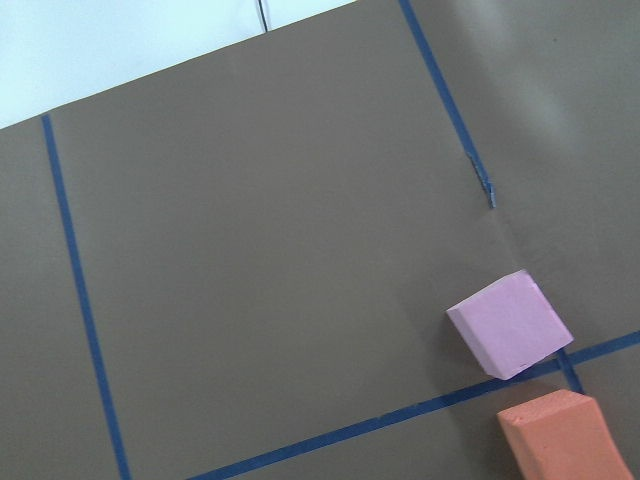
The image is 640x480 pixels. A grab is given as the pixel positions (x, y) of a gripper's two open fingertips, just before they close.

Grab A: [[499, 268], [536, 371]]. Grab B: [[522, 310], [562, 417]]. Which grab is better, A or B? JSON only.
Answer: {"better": "A", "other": "finger_hits_object"}

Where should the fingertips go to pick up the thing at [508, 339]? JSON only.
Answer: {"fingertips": [[466, 284], [542, 367]]}

